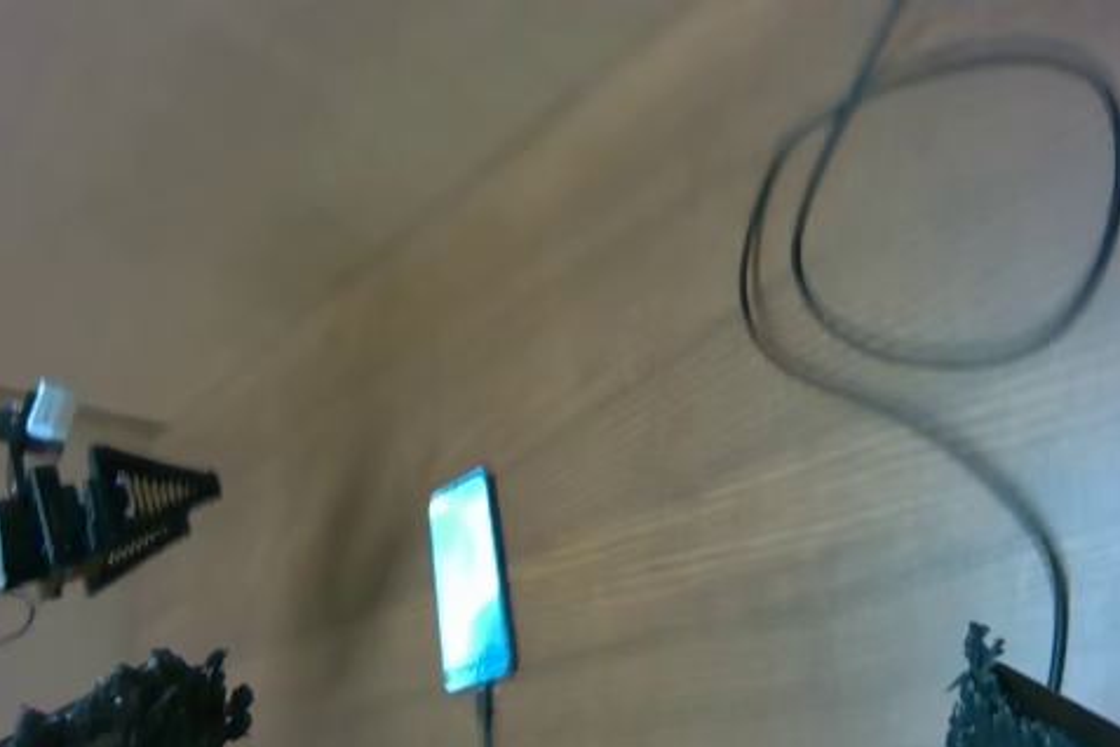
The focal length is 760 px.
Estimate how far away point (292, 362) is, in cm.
89.8
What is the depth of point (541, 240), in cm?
64.5
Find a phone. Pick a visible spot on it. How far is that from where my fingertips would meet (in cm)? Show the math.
Where the fingertips would meet: at (590, 699), depth ≈ 9.5 cm
Phone: at (475, 630), depth ≈ 58.0 cm
Forward = object depth - fingertip depth = 58.0 - 9.5 = 48.5 cm
Right of the fingertips ≈ -8.8 cm
Down from the fingertips ≈ 12.6 cm
Straight-line distance = √(forward² + right² + down²) = √(48.5² + (-8.8)² + 12.6²) = 50.9 cm
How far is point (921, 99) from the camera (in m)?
0.448
